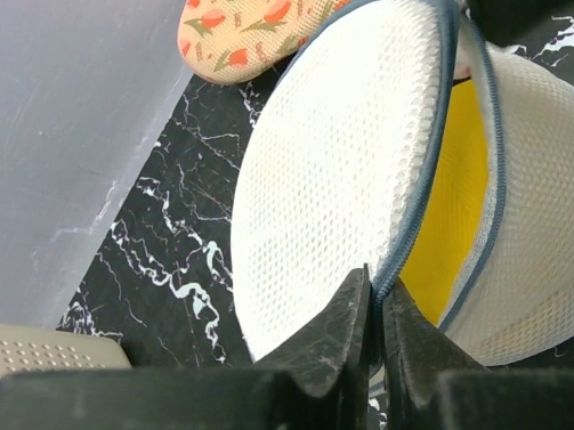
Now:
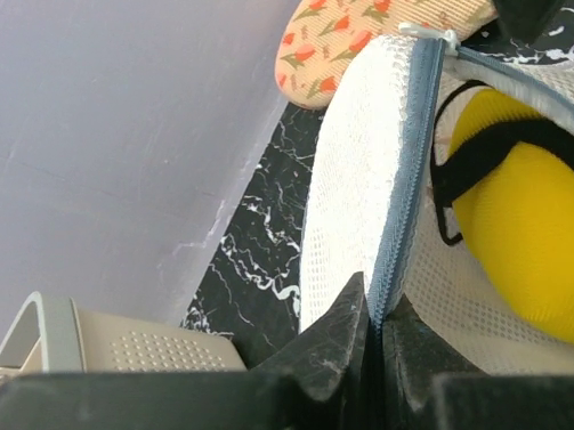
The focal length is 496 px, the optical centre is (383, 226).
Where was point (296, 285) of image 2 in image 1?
[197, 282]
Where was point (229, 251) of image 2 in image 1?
[120, 239]
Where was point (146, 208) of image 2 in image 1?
[16, 187]
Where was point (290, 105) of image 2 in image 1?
[195, 77]
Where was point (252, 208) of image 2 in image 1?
[149, 191]
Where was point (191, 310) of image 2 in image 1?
[73, 306]
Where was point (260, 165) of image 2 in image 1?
[159, 143]
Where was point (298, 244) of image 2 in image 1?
[201, 236]
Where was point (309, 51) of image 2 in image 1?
[219, 18]
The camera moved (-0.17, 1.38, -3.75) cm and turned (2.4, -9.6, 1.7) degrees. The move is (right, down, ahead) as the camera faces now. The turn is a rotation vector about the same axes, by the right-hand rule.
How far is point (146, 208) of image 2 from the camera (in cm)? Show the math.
Match in image 1: (16, 187)
Lens distortion: too large to triangulate
Depth by eye ≈ 59.4 cm
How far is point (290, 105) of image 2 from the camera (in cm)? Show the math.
Match in image 1: (195, 77)
Lens distortion: small
Corrected for the turn = (195, 77) rotated by (-2.4, 9.6, -1.7) degrees = (283, 110)
Disparity in x = 283 − 290 = -7 px, too small to triangulate
Depth by eye ≈ 60.3 cm
